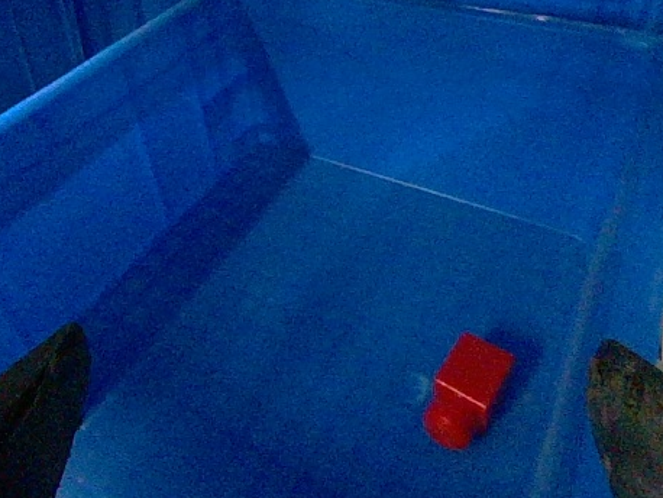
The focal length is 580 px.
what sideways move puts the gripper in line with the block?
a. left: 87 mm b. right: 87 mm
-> b
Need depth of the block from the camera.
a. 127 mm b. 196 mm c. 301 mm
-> c
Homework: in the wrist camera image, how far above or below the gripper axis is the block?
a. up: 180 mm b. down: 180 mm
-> b
